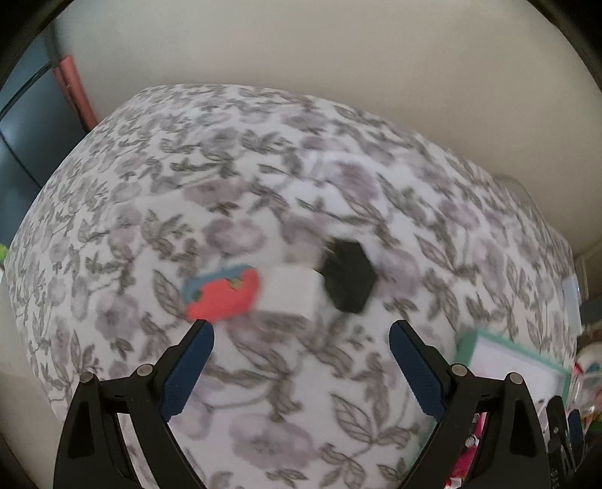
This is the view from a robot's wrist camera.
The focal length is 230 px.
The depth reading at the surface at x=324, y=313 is 8.1 in.
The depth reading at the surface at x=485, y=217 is 10.1 in.
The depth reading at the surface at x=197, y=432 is 6.0 in.
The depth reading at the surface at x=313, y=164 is 11.0 in.
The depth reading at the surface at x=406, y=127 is 13.2 in.
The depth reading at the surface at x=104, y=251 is 8.8 in.
